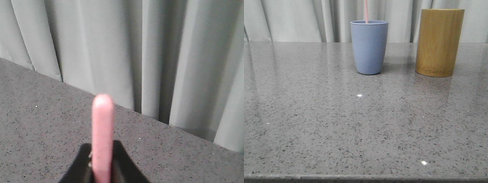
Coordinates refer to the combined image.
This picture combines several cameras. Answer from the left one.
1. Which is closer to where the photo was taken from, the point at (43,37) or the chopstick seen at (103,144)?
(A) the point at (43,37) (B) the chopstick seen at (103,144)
B
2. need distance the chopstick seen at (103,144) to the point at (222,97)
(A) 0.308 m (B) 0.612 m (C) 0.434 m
C
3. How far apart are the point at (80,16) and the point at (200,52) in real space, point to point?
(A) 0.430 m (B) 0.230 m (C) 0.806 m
B
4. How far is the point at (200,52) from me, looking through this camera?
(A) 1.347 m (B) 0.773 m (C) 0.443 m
C
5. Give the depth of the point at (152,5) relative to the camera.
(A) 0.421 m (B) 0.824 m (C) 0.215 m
A
